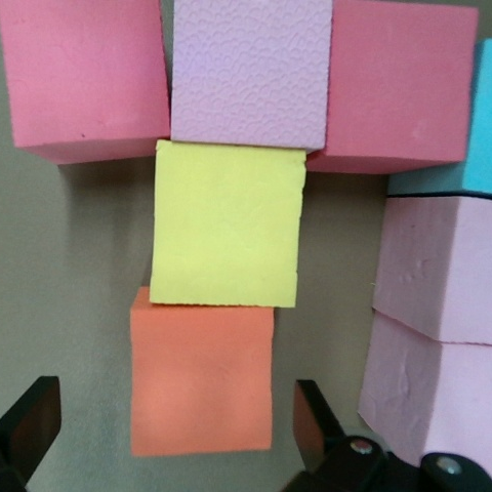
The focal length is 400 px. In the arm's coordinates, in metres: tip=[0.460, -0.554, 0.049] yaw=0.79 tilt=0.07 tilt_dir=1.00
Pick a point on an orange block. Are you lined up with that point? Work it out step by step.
Orange block: pixel (200, 373)
Where the gripper would land: (178, 400)
Gap right in the image: about 0.009 m
Gap up in the image: about 0.012 m
Image right, in the arm's axes = (cos(yaw), sin(yaw)) = (cos(0.79), sin(0.79)) = (0.704, 0.710)
Image up, in the arm's axes = (-sin(yaw), cos(yaw)) = (-0.710, 0.704)
Move = gap right * image right + gap up * image up = 0.009 * (0.704, 0.710) + 0.012 * (-0.710, 0.704) = (-0.002, 0.015) m
Goal = tip + move = (0.460, -0.554) + (-0.002, 0.015) = (0.458, -0.539) m
Distance to move = sqrt((-0.002)^2 + 0.015^2) = 0.015 m
Lined up (within 0.02 m)? 0.015 < 0.02, so yes
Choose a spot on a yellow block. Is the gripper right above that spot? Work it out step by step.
Yellow block: pixel (229, 222)
Where the gripper would land: (178, 400)
Gap right in the image: about 0.022 m
Gap up in the image: about 0.073 m
Image right, in the arm's axes = (cos(yaw), sin(yaw)) = (cos(0.79), sin(0.79)) = (0.704, 0.710)
Image up, in the arm's axes = (-sin(yaw), cos(yaw)) = (-0.710, 0.704)
Move = gap right * image right + gap up * image up = 0.022 * (0.704, 0.710) + 0.073 * (-0.710, 0.704) = (-0.036, 0.067) m
Goal = tip + move = (0.460, -0.554) + (-0.036, 0.067) = (0.424, -0.487) m
Distance to move = sqrt((-0.036)^2 + 0.067^2) = 0.076 m
Lined up (within 0.02 m)? 0.076 >= 0.02, so no
